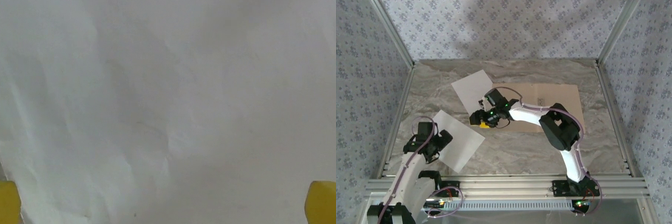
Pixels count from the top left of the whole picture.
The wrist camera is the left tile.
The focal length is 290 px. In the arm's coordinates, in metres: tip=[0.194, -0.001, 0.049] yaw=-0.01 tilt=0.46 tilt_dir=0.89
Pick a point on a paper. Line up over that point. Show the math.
Paper: at (162, 58)
Spot straight below the gripper: (136, 159)
Error right in the picture: about 0.013 m
Error up in the picture: about 0.045 m
Picture right, in the arm's axes = (cos(yaw), sin(yaw)) = (cos(-0.01), sin(-0.01)) = (1.000, -0.010)
Picture up, in the arm's axes = (-sin(yaw), cos(yaw)) = (0.010, 1.000)
Move = error right * picture right + error up * picture up = 0.013 * (1.000, -0.010) + 0.045 * (0.010, 1.000) = (0.013, 0.045) m
New position = tip + move = (0.194, -0.001) + (0.013, 0.045) = (0.207, 0.044) m
Length of the move = sqrt(0.013^2 + 0.045^2) = 0.047 m
Already lined up (within 0.02 m)? 0.047 >= 0.02, so no
